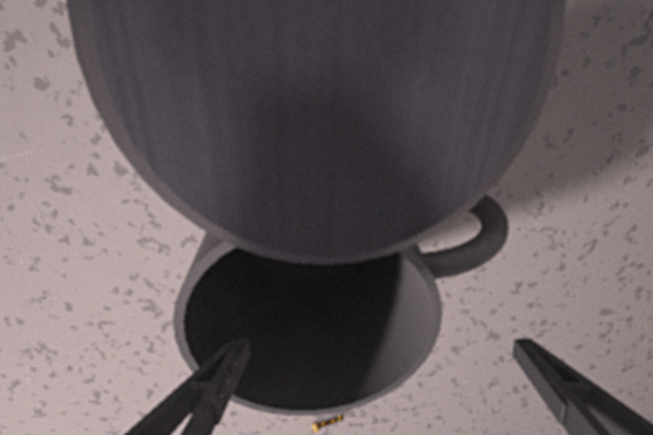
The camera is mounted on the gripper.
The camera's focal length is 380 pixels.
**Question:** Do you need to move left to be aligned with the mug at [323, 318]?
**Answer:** Yes

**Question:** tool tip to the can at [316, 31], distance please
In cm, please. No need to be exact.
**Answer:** 12

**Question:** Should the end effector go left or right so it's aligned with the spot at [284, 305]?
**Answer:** left

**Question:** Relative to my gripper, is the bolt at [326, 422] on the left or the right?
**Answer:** left

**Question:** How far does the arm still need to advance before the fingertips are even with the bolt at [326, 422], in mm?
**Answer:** 111

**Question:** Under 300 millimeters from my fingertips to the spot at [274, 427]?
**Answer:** Yes

